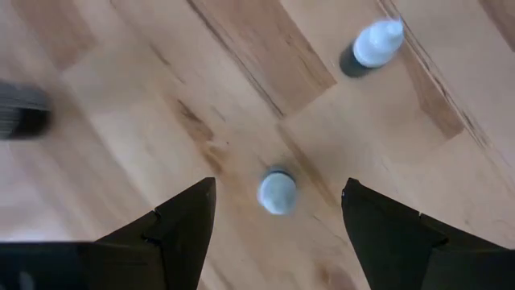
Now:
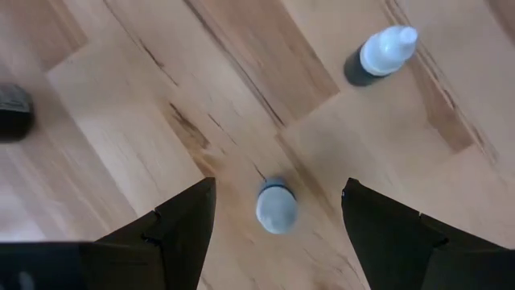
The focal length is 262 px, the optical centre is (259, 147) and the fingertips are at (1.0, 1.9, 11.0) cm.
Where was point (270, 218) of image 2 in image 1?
[272, 200]
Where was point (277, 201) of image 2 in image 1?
[278, 185]
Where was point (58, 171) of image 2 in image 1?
[74, 166]
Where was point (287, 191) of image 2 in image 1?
[288, 176]
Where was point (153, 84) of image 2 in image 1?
[160, 81]
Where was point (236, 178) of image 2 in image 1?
[240, 167]
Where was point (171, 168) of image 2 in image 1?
[180, 160]
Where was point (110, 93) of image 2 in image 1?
[120, 90]
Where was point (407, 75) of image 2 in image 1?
[399, 65]
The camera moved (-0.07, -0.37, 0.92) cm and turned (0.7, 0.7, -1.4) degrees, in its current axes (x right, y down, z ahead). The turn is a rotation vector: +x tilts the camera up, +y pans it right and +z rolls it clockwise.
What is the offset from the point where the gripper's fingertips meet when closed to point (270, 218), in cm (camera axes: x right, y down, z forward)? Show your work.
Match in image 1: (272, 200)
Lens distortion: small
Without the rotation = (272, 200) rotated by (-0.7, -0.7, 1.4) degrees = (267, 204)
Parallax in y = 204 - 218 = -14 px
Pixels from centre = 204 - 147 = 57 px
Depth = (focal length · move down - pixels from centre · move ahead) / parallax = (262 · (-0.37) - 57 · 0.92) / (-14) = (-96.94 - 52.44) / (-14) = -149.38 / (-14) = 10.7 cm
Right of the camera = (x - centre x) · depth / focal length = (270 - 259) · 10.7 / 262 = 0.4 cm
Down from the camera = (y - centre y) · depth / focal length = (218 - 147) · 10.7 / 262 = 2.9 cm
Offset = (right, down, depth) - fingertips = (0.4, 2.9, 10.7) - (1.0, 1.9, 11.0) = (-0.6, 1.0, -0.3) cm
Between the fingers? yes
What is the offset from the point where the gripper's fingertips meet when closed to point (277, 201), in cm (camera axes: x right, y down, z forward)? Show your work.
Match in image 1: (278, 185)
Lens distortion: small, but the parallax is too slight for a reliable depth
Estimated depth ≈ 11.4 cm
Right of the camera = (x - centre x) · depth / focal length = (277 - 259) · 11.4 / 262 = 0.8 cm
Down from the camera = (y - centre y) · depth / focal length = (201 - 147) · 11.4 / 262 = 2.3 cm
Offset = (right, down, depth) - fingertips = (0.8, 2.3, 11.4) - (1.0, 1.9, 11.0) = (-0.2, 0.4, 0.4) cm
Between the fingers? yes
